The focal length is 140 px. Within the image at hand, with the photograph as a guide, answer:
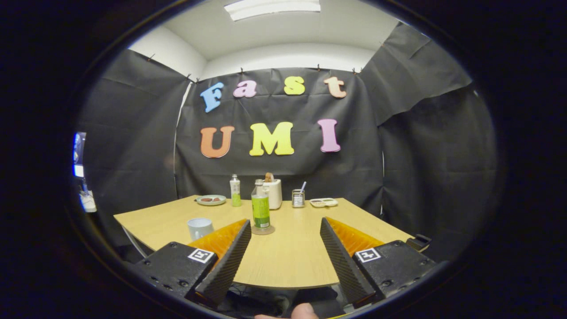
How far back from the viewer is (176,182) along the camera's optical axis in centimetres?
104.2

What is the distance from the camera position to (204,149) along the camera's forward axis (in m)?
1.071

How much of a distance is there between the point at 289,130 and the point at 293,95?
0.381m

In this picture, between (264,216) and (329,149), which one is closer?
(264,216)

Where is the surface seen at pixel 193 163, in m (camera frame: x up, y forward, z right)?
(-0.014, 1.055, -0.826)

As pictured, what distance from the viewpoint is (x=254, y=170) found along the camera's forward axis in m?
1.045

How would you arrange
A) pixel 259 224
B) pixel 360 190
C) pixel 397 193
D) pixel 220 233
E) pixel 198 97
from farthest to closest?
1. pixel 198 97
2. pixel 360 190
3. pixel 397 193
4. pixel 259 224
5. pixel 220 233

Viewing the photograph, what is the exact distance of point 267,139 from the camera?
106.7 centimetres

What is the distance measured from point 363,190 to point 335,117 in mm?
695

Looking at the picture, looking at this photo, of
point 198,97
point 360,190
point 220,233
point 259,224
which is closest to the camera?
point 220,233

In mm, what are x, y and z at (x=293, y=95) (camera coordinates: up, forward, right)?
(649, 1093, 55)

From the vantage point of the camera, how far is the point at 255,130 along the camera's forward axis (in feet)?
3.535

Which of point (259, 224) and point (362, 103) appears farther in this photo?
point (362, 103)

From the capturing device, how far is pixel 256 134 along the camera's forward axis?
1.073m

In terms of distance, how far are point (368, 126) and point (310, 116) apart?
1.599 feet

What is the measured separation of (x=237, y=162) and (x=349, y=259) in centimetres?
107.9

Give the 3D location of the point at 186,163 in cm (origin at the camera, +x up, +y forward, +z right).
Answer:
(-1.4, 105.3, -91.0)

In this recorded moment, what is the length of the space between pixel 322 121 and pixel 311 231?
0.907m

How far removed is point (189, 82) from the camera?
1.123 m

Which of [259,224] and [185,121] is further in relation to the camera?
[185,121]

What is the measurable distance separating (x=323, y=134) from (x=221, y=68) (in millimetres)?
1682

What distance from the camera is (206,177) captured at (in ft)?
3.427

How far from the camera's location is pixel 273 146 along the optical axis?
1.059 metres
